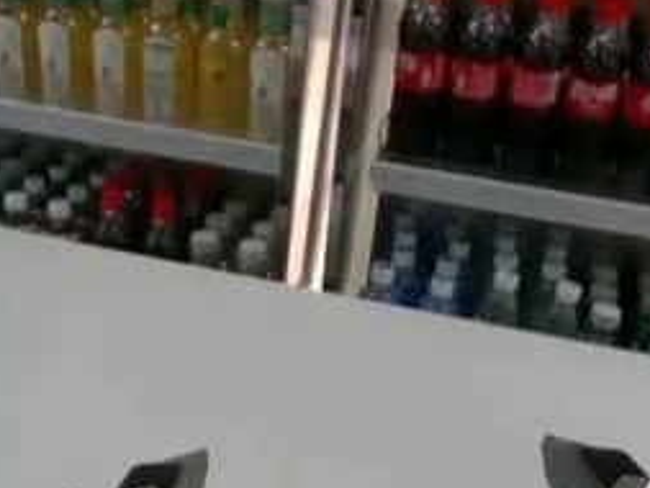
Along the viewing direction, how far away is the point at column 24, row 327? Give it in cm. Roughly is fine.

Depth: 51 centimetres.

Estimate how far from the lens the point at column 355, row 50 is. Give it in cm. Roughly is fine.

Roughly 99 centimetres from the viewpoint.

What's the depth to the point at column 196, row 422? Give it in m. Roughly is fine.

0.45 metres, roughly.

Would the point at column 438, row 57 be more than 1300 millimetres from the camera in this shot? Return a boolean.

False

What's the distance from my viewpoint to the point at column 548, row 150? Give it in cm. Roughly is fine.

Depth: 107 centimetres.

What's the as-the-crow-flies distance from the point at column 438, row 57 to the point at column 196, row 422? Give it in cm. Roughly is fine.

Looks like 71 centimetres.

